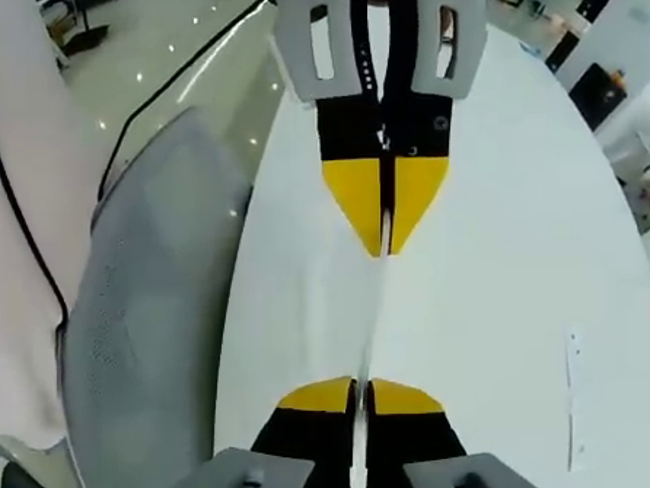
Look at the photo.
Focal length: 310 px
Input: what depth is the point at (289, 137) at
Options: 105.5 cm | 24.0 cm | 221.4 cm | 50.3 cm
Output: 50.3 cm
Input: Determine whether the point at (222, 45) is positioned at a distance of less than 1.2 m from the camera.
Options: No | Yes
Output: No
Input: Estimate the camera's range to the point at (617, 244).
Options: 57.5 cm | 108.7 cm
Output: 57.5 cm
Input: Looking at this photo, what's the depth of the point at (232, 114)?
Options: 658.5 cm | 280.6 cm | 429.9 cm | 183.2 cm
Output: 183.2 cm
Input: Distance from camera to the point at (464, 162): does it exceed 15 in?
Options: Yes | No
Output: Yes
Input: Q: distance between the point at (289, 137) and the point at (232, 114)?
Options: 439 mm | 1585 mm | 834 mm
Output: 1585 mm
